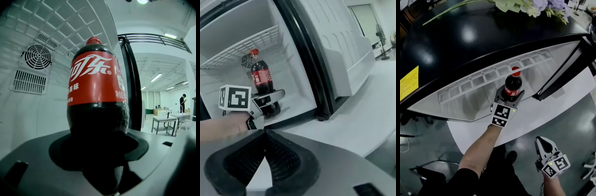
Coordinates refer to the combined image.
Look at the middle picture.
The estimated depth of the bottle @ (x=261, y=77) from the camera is 11 inches.
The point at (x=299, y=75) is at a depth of 14 inches.
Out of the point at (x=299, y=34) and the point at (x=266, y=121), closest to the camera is the point at (x=299, y=34).
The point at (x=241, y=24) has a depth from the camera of 10 inches.
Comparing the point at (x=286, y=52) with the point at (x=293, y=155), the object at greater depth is the point at (x=286, y=52).
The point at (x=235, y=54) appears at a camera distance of 12 inches.
